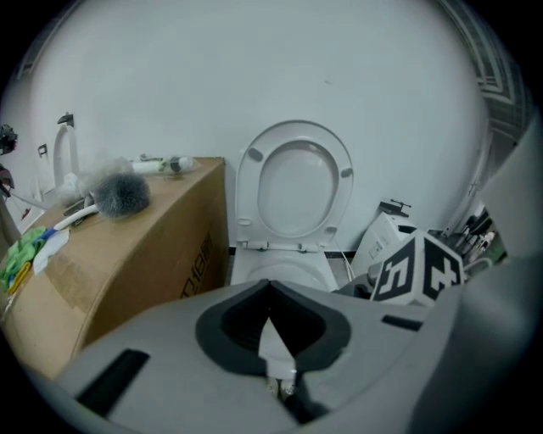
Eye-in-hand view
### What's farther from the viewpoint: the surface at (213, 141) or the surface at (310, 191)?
The surface at (213, 141)

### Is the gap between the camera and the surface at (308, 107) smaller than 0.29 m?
No

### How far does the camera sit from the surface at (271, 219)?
0.40 m

